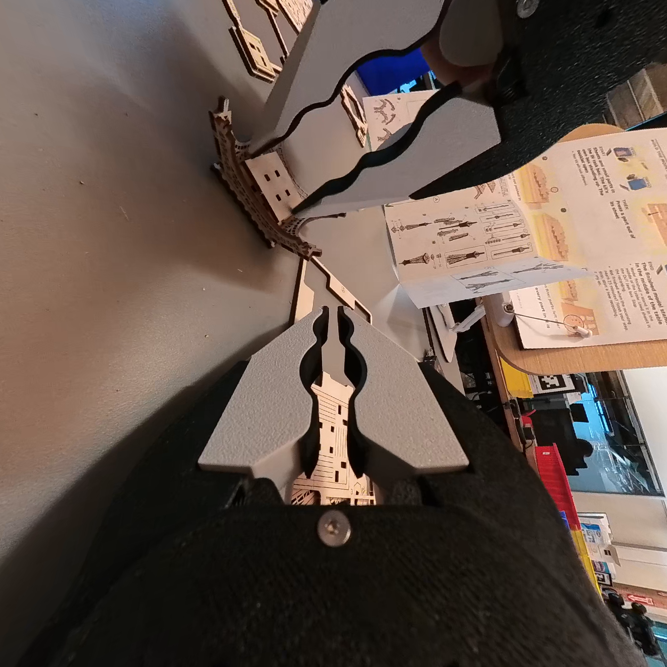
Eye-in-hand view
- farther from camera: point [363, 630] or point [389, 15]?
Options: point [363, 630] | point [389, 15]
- point [389, 15]
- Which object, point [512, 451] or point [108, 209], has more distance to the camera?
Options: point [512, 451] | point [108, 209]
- point [108, 209]
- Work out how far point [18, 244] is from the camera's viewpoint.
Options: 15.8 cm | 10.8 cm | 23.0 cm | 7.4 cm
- 7.4 cm
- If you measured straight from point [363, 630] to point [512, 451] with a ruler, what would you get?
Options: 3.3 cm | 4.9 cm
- 4.9 cm
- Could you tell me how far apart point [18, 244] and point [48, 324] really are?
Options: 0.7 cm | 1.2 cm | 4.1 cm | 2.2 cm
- 2.2 cm
